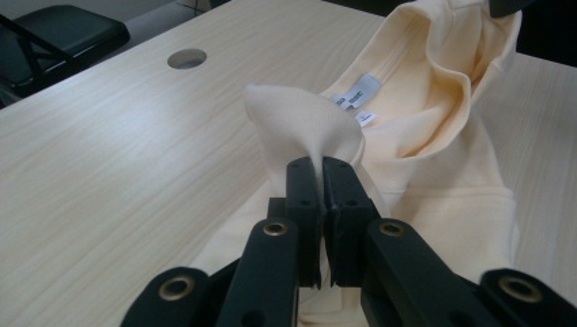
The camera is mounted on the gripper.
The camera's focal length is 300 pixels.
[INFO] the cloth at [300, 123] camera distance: 6 in
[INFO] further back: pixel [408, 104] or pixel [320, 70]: pixel [320, 70]
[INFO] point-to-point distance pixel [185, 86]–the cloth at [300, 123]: 9 in
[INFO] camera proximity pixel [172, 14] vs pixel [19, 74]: pixel [19, 74]
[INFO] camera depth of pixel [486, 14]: 8 in
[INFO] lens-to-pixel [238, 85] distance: 13 in
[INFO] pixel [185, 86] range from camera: 13 in
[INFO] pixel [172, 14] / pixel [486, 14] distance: 70 in
